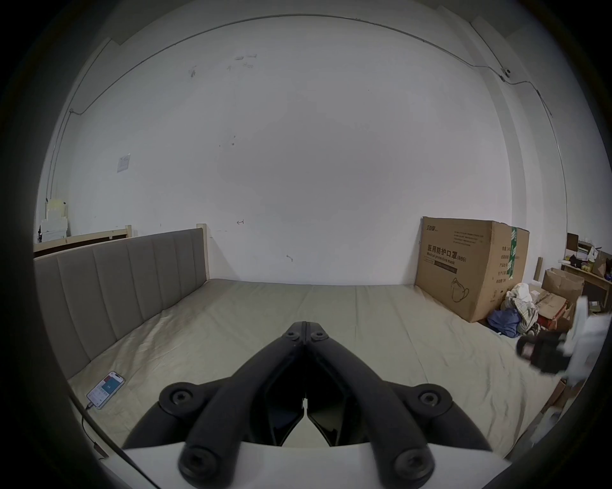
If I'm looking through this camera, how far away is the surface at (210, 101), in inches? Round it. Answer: ~39 inches
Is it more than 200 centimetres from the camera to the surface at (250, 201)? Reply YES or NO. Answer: NO
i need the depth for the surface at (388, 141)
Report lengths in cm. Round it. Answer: ~104 centimetres
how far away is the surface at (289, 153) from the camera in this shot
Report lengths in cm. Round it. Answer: ~106 centimetres
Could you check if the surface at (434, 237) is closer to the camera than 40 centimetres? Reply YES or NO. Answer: NO
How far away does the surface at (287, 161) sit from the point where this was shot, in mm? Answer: ~1072 millimetres
